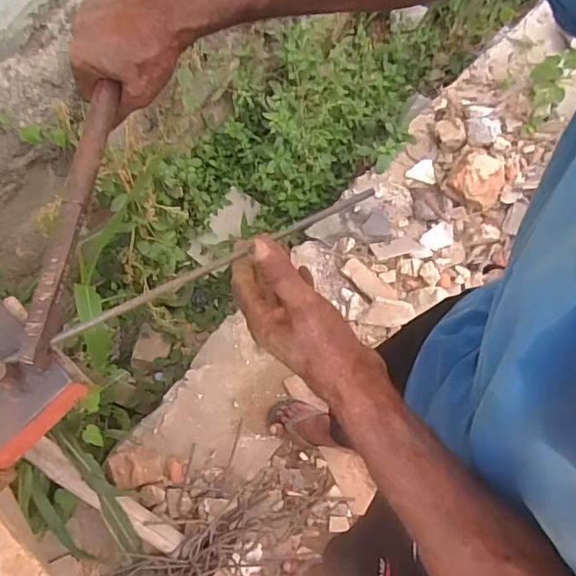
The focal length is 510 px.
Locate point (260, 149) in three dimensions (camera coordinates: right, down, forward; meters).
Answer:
(-0.106, -0.516, 1.939)

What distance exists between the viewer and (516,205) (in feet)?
5.153

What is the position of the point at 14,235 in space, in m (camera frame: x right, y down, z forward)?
(-0.785, -0.149, 1.424)

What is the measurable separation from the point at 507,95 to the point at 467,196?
0.514 meters

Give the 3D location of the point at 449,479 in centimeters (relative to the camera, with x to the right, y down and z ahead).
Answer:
(10.4, 12.4, 32.8)

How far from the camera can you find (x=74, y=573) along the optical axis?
116.5 centimetres

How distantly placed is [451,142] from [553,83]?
315 millimetres

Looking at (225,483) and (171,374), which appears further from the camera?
(171,374)

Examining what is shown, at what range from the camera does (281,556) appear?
1.213 meters

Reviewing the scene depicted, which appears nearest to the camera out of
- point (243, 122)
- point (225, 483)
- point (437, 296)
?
point (225, 483)

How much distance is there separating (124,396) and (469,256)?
1.222m

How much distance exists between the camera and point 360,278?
150.5 cm

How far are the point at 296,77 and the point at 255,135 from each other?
0.270 metres

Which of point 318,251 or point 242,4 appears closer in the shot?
point 242,4

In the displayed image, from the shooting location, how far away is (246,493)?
1258 mm

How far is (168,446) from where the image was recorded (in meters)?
1.277

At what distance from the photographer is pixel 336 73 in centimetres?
209.1

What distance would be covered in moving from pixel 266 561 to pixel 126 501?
1.280ft

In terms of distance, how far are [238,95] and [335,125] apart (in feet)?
1.311

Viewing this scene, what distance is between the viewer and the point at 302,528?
124.6 cm

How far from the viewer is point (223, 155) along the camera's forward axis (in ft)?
6.284

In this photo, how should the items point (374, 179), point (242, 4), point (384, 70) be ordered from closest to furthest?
point (242, 4)
point (374, 179)
point (384, 70)

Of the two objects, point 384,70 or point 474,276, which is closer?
point 474,276
